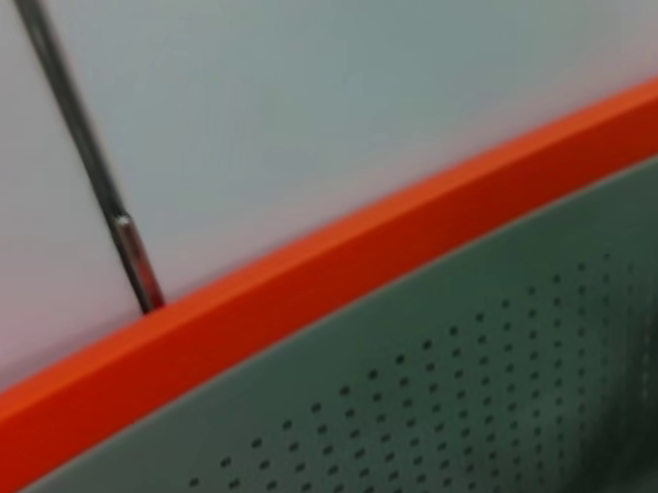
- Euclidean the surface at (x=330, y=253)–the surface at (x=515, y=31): 8.2 cm.
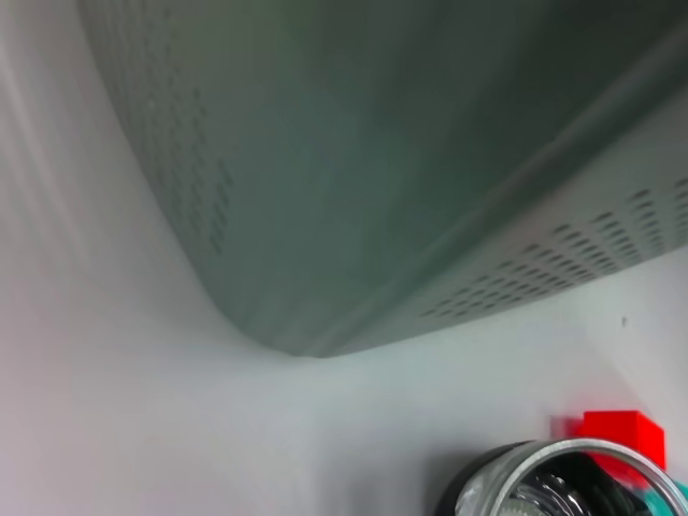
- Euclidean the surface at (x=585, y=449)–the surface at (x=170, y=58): 16.2 cm.
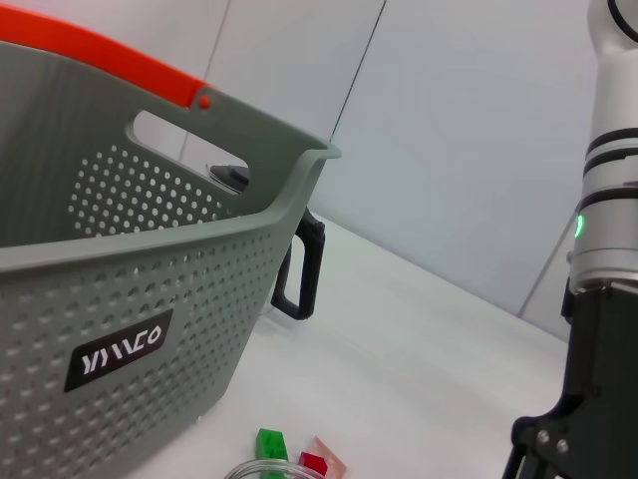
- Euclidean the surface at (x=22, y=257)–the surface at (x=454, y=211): 82.6 cm.
